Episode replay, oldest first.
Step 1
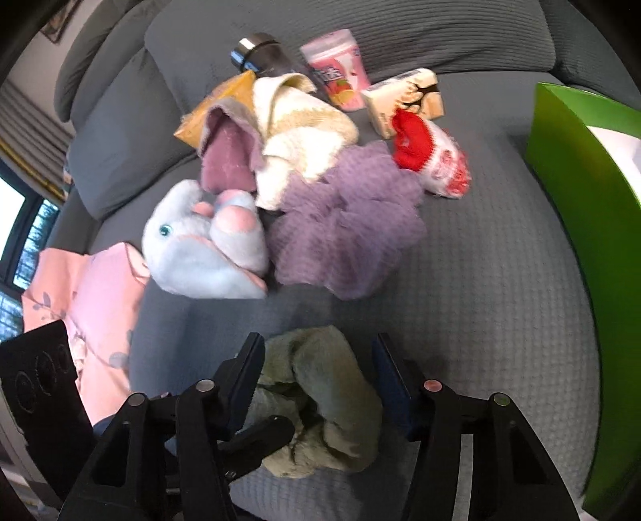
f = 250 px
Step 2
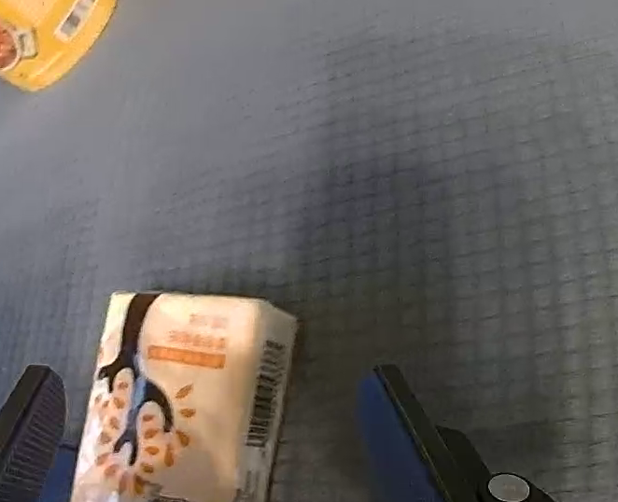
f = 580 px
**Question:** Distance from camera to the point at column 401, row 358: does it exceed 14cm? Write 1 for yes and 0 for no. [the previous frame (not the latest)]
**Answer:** 0

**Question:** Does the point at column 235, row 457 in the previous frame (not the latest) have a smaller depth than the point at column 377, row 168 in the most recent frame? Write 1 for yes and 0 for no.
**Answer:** 1

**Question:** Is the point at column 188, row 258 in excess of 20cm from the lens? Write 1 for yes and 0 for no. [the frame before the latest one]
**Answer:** 0

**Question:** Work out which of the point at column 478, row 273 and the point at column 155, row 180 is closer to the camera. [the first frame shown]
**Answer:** point at column 478, row 273

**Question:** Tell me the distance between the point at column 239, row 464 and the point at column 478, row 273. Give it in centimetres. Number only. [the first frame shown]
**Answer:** 15.8

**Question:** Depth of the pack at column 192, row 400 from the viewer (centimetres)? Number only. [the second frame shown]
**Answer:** 13.5

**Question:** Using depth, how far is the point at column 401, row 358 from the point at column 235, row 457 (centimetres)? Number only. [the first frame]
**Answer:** 7.9

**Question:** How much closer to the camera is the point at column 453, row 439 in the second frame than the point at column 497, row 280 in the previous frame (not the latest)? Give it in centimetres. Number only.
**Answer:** 2.2

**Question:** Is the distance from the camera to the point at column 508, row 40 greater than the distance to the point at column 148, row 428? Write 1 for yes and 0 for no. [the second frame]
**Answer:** 1

